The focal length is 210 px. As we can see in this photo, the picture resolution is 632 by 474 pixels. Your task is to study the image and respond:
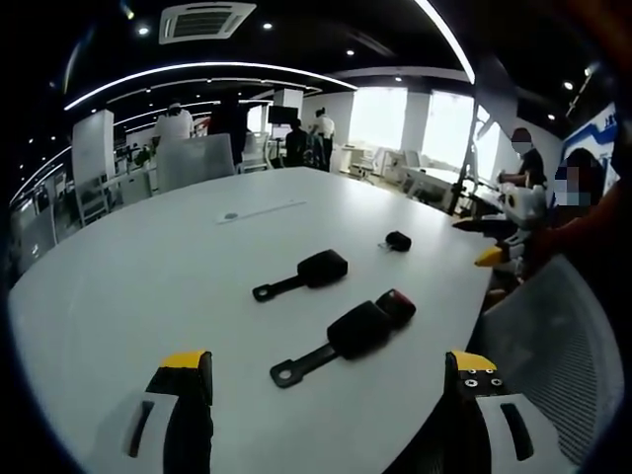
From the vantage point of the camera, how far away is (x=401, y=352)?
0.762 ft

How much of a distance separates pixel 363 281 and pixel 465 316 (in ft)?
0.623

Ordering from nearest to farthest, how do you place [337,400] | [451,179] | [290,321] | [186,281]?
1. [337,400]
2. [290,321]
3. [186,281]
4. [451,179]

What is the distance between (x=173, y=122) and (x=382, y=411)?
9.982 feet

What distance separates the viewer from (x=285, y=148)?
3156mm

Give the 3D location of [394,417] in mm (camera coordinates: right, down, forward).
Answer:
(70, 169, 159)

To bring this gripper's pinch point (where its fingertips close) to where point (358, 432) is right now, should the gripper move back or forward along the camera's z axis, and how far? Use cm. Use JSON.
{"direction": "forward", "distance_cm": 3.1}

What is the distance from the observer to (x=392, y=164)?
4.514 meters

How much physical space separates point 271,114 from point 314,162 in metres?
1.452

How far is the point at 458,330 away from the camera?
0.259 m

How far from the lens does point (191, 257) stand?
1.189 ft

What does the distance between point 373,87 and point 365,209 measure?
18.310 feet

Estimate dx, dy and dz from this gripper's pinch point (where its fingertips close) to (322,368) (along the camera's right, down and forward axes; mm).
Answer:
(-8, 71, 94)

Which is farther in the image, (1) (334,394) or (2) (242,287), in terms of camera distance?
(2) (242,287)

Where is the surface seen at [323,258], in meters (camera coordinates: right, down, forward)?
(-0.005, 0.008, 0.343)

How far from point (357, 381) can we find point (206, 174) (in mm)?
1181

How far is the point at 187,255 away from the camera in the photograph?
1.198 ft

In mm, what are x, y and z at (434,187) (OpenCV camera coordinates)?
(1395, -864, 2366)

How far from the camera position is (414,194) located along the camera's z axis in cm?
231.1

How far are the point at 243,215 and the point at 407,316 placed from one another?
484mm

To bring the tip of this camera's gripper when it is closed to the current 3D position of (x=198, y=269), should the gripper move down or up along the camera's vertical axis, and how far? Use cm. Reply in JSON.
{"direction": "up", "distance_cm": 3.0}

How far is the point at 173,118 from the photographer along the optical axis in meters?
1.652

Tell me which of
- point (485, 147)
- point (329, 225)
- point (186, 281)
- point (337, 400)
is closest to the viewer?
point (337, 400)

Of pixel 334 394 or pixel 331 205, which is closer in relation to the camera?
pixel 334 394

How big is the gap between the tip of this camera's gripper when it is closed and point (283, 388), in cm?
11.8

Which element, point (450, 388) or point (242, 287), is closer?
point (450, 388)

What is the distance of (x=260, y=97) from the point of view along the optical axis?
213.47 inches
